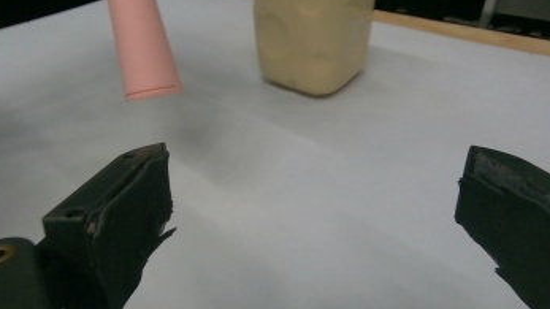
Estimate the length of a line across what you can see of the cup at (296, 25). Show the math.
Physical size ~ 9.8 cm
Opposite edges: (254, 25), (370, 25)
Size in pixels = 370 - 254 = 116 px
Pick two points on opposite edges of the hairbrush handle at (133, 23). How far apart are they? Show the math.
Physical size ~ 2.3 cm
Opposite edges: (113, 28), (160, 18)
Size in pixels = sqrt((160 - 113)**2 + (28 - 18)**2) = 48 px
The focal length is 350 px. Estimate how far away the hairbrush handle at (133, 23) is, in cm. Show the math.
Distance = focal length * physical size / size in pixels = 350 * 2.3 / 48 = 16.8 cm
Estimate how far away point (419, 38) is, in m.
0.391
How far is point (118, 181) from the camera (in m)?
0.072
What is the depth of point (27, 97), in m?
0.329
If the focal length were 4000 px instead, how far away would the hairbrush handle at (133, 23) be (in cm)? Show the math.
Distance = focal length * physical size / size in pixels = 4000 * 2.3 / 48 = 191.7 cm
